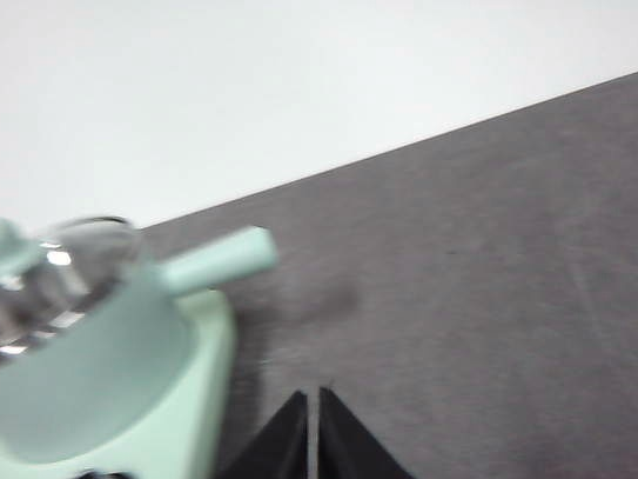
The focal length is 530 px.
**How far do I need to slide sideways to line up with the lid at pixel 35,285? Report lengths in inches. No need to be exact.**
Something like 7 inches to the left.

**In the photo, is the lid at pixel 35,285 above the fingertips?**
Yes.

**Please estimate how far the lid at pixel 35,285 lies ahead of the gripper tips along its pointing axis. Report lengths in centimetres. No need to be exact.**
Close to 21 centimetres.

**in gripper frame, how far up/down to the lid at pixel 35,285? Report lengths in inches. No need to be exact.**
It's 2 inches down in the gripper's frame.

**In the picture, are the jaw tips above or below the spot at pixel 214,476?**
The jaw tips appear above the spot at pixel 214,476 in the picture.

